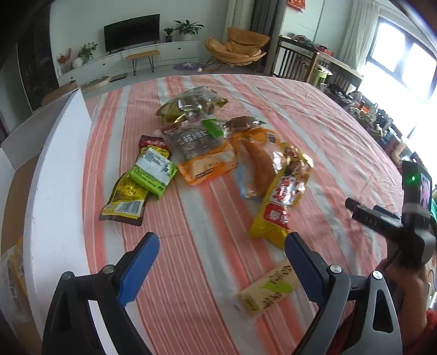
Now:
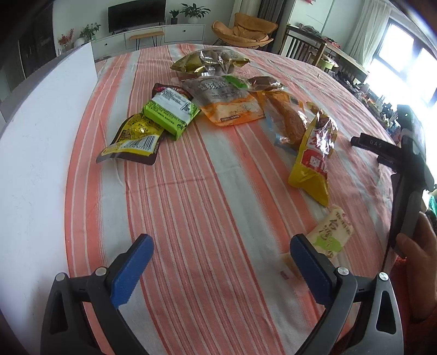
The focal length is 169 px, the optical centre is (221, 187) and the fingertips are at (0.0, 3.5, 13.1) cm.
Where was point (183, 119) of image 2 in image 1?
[163, 181]
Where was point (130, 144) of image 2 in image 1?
[122, 207]
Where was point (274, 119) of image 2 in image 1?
[245, 168]
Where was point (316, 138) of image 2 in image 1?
[281, 190]
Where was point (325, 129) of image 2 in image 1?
[293, 176]
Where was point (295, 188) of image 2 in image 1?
[257, 237]
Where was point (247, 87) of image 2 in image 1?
[223, 134]
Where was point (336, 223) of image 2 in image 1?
[290, 268]
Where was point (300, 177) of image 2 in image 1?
[259, 230]
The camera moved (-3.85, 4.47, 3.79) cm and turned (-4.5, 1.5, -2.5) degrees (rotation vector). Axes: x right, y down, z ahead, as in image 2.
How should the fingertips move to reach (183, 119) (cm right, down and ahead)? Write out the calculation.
Match in image 1: (163, 181)
Lens distortion: too large to triangulate
Estimated depth ≈ 16.5 cm
Right of the camera ≈ -4.0 cm
Down from the camera ≈ -7.3 cm
From the fingertips = (right, down, depth) - fingertips = (-4.0, -7.3, 16.5) - (0.0, 3.5, 13.1) = (-4.0, -10.8, 3.4) cm
Between the fingers? no
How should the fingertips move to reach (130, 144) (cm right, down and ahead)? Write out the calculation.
Match in image 1: (122, 207)
Lens distortion: too large to triangulate
Estimated depth ≈ 13.7 cm
Right of the camera ≈ -8.5 cm
Down from the camera ≈ -4.1 cm
From the fingertips = (right, down, depth) - fingertips = (-8.5, -4.1, 13.7) - (0.0, 3.5, 13.1) = (-8.5, -7.6, 0.6) cm
Between the fingers? no
